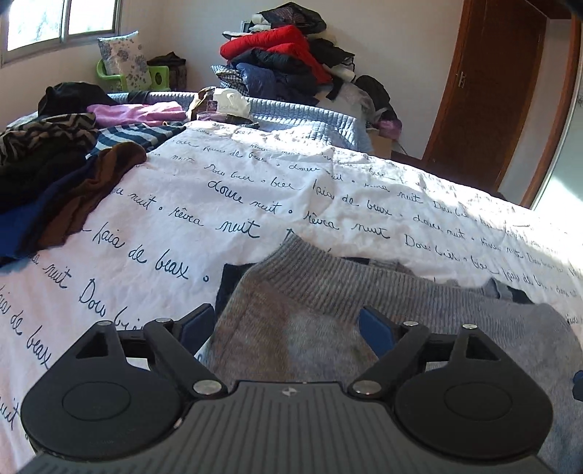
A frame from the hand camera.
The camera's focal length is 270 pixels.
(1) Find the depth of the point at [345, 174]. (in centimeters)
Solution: 43.2
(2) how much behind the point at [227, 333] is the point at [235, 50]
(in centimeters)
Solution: 123.9
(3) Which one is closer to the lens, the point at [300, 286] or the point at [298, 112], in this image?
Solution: point at [300, 286]
